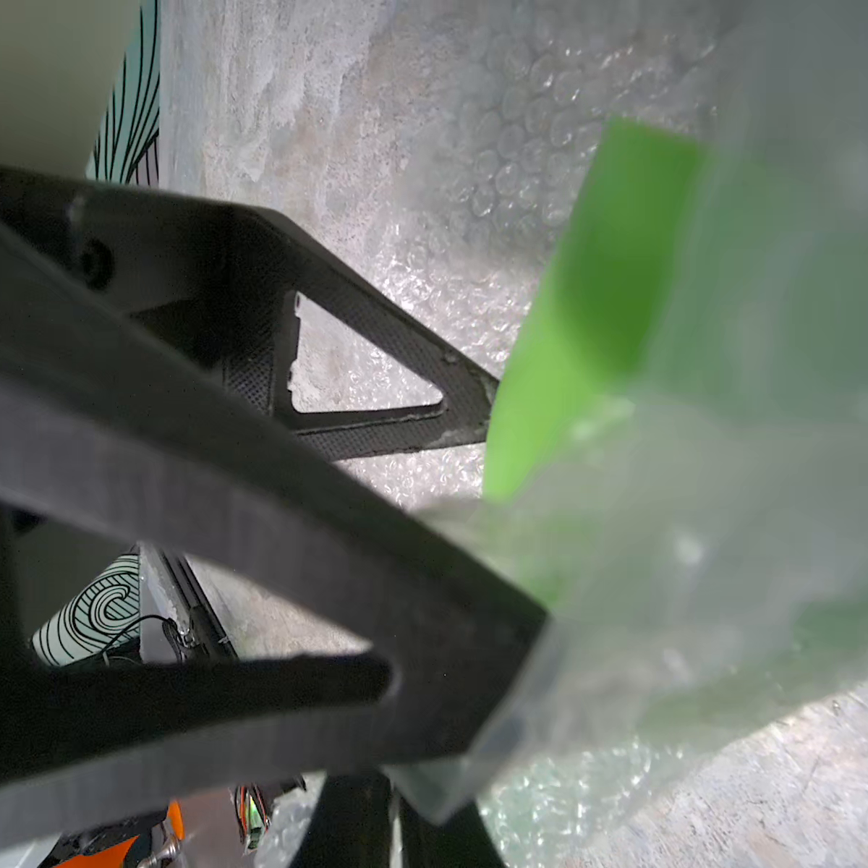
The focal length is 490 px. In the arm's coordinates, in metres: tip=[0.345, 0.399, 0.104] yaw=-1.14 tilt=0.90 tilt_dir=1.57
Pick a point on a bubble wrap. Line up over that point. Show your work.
Bubble wrap: pixel (436, 782)
Spot straight below the gripper: (611, 570)
Error right in the picture ≈ 0.026 m (as if seen from straight overhead; perspective puts the point's pixel left of the landing spot)
Error up in the picture ≈ 0.010 m (as if seen from straight overhead; perspective puts the point's pixel below the landing spot)
Picture right, in the arm's axes = (cos(yaw), sin(yaw)) = (cos(-1.14), sin(-1.14)) = (0.418, -0.909)
Picture up, in the arm's axes = (-sin(yaw), cos(yaw)) = (0.909, 0.418)
Move = error right × picture right + error up × picture up = 0.026 × (0.418, -0.909) + 0.010 × (0.909, 0.418) = (0.020, -0.019) m
Target = tip + move = (0.345, 0.399) + (0.020, -0.019) = (0.365, 0.380) m
Distance to move = √(0.020² + (-0.019)²) = 0.028 m
Lined up already (within 0.02 m)? 0.028 ≥ 0.02, so no
